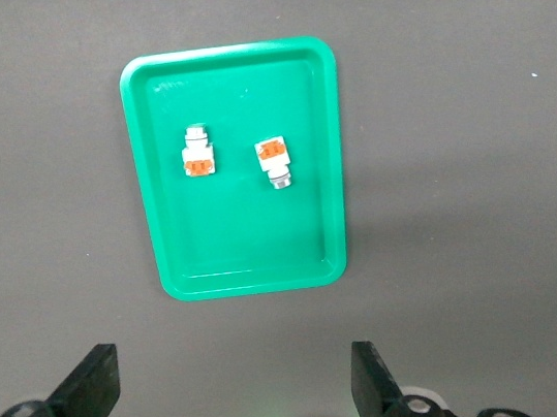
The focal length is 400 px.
What's the distance from my viewpoint to pixel column 259, row 274, in cm? A rough figure will do. Don't use digits.
Answer:
Fifty-nine centimetres
What's the distance from my viewpoint to pixel column 450, row 197, in cm? A rough figure will do. Don't use digits.
Answer:
Fifty-eight centimetres
What's the distance from my viewpoint to pixel column 470, row 129, in cm? A rough figure will do. Don't use digits.
Answer:
Fifty-five centimetres
What's the distance from my viewpoint to pixel column 502, row 10, in cm? A rough figure will do. Don't use digits.
Answer:
Fifty-one centimetres
What's the distance from my viewpoint to pixel column 127, row 99, in cm? A rough figure will do. Don't use digits.
Answer:
Forty-nine centimetres
What's the distance from my viewpoint to pixel column 258, row 98, in cm? A rough figure will do. Don't use digits.
Answer:
Fifty-three centimetres
Measure pixel column 261, row 256 to pixel column 127, row 99, straight line. Use cm. A rough figure will do. Don't use digits.
Answer:
Twenty-eight centimetres
